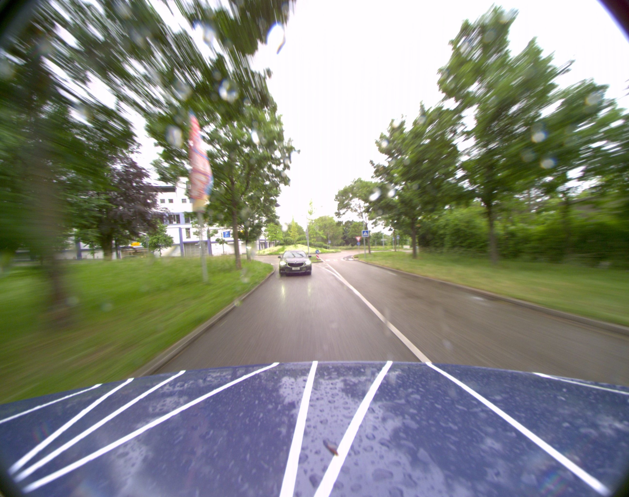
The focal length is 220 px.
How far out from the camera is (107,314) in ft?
16.6

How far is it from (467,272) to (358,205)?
91.7 feet

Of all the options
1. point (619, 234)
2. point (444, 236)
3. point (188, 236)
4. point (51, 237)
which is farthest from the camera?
point (188, 236)

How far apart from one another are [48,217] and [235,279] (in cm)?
738

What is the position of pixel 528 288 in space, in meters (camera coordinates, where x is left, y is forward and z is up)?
(-6.10, 6.32, -1.06)

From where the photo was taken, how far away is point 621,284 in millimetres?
6445

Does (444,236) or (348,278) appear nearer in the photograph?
(348,278)

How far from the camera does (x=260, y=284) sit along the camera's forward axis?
9701 millimetres

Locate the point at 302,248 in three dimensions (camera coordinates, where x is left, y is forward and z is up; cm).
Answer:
(267, 4370, 46)

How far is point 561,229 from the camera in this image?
45.2 feet

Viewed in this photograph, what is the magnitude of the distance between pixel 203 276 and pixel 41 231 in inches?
273

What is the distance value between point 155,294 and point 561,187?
20478 millimetres

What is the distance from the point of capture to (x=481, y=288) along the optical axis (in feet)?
22.6

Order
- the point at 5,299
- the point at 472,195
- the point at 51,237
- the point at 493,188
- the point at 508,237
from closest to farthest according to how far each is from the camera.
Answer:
the point at 51,237 < the point at 5,299 < the point at 493,188 < the point at 472,195 < the point at 508,237

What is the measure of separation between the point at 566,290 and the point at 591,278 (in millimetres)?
3098

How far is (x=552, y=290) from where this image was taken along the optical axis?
592 centimetres

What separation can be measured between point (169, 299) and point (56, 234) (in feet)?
12.4

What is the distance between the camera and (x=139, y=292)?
6.59 m

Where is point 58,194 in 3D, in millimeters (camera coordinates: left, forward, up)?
(18922, 16267, 4194)

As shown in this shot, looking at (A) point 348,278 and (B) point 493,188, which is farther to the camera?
(A) point 348,278

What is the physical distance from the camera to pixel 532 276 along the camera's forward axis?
7806 millimetres

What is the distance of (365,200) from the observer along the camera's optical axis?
1809 cm
